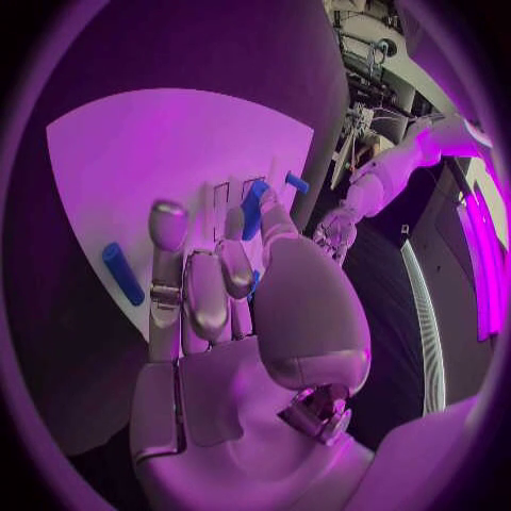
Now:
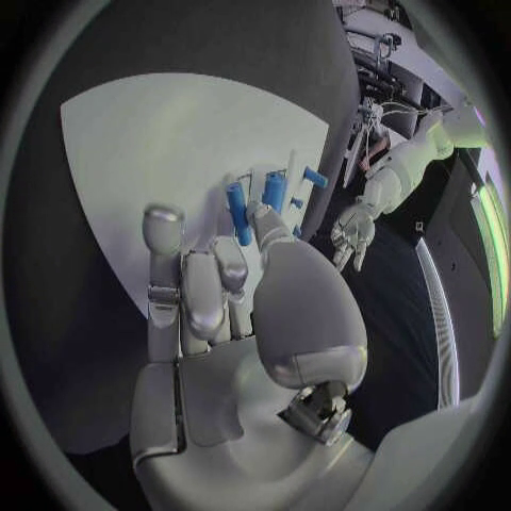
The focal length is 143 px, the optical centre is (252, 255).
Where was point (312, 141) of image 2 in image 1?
[295, 147]
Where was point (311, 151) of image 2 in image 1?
[294, 157]
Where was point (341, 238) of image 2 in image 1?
[322, 240]
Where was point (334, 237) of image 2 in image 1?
[316, 239]
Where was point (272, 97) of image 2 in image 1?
[253, 107]
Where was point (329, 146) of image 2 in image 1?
[314, 151]
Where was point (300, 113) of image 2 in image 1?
[283, 120]
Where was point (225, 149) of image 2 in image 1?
[204, 160]
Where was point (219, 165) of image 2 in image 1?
[199, 175]
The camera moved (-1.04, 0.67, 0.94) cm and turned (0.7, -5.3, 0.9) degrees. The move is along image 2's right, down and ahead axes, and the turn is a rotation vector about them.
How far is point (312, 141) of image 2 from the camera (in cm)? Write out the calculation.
Same point in image 1: (295, 147)
Lens distortion: too large to triangulate
Depth ≈ 22.5 cm
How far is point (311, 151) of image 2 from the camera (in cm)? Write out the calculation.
Same point in image 1: (294, 157)
Lens distortion: too large to triangulate
Depth ≈ 23.7 cm
